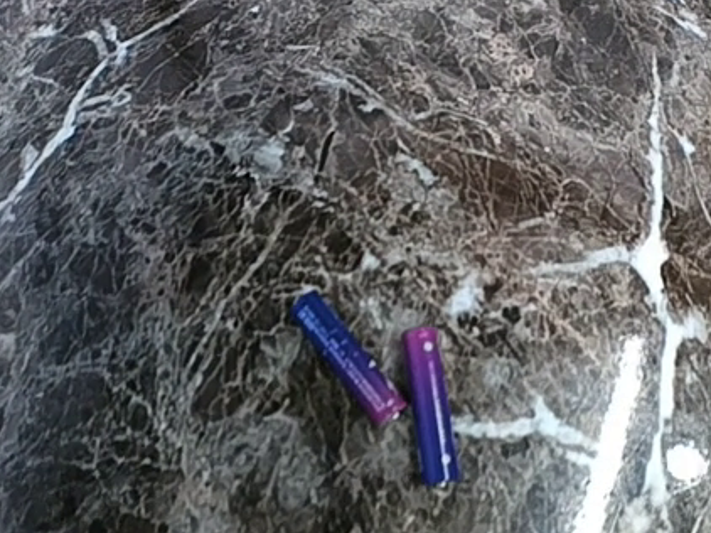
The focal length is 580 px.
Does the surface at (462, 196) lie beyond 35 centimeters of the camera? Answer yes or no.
no

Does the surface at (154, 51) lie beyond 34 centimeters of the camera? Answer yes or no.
no

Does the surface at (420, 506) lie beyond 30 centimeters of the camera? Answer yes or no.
no

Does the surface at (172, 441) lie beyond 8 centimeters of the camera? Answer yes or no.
yes

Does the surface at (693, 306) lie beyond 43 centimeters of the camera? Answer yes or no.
no

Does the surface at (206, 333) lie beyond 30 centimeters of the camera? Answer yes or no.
no

